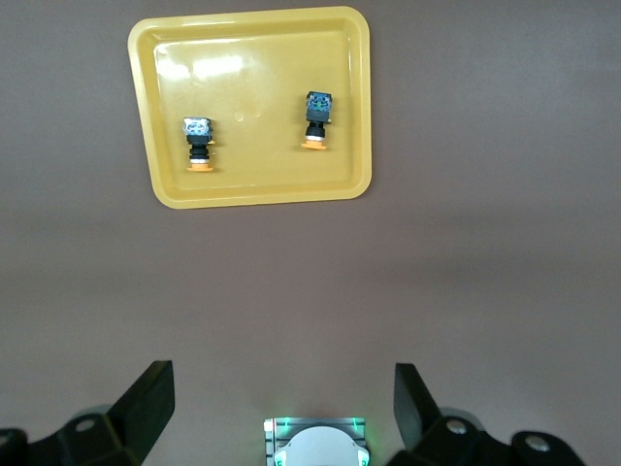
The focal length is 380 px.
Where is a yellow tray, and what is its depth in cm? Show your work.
Pixel: (243, 70)
Edges: (140, 115), (370, 100)
Span in pixels = sqrt((370 - 140)^2 + (115 - 100)^2) = 230 px
Actual span: about 33.4 cm
Distance = focal length * actual span / span in pixels = 380 * 33.4 / 230 = 55.2 cm
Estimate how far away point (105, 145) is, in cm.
57.9
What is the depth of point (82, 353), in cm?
67.8
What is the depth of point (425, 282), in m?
0.642
